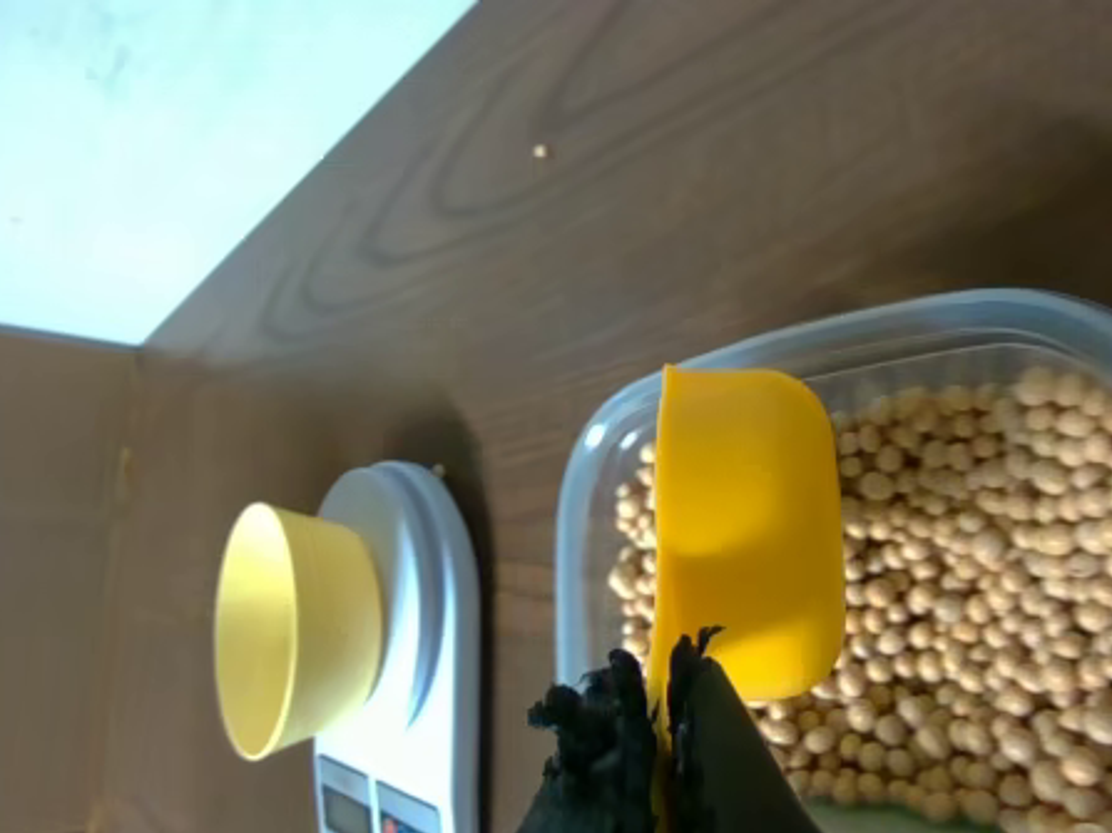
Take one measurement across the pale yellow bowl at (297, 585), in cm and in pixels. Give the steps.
Physical size ≈ 9.9 cm
Edge pixels: (298, 515), (298, 739)
Size in pixels = 739 − 515 = 224 px
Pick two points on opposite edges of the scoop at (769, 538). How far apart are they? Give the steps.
Physical size ≈ 3.1 cm
Edge pixels: (658, 535), (840, 540)
Size in pixels = √((840 − 658)² + (540 − 535)²) = 182 px
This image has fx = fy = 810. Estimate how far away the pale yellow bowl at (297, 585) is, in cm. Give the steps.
Distance = focal length × physical size ÷ size in pixels = 810 × 9.9 ÷ 224 = 35.8 cm
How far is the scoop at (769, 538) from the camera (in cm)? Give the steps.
Distance = focal length × physical size ÷ size in pixels = 810 × 3.1 ÷ 182 = 13.8 cm
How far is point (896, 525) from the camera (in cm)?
18.2
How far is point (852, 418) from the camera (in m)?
0.190
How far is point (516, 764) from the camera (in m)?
0.358
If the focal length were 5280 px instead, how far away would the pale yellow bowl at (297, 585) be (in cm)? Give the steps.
Distance = focal length × physical size ÷ size in pixels = 5280 × 9.9 ÷ 224 = 233.4 cm
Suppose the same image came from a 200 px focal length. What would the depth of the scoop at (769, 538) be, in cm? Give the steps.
Distance = focal length × physical size ÷ size in pixels = 200 × 3.1 ÷ 182 = 3.4 cm
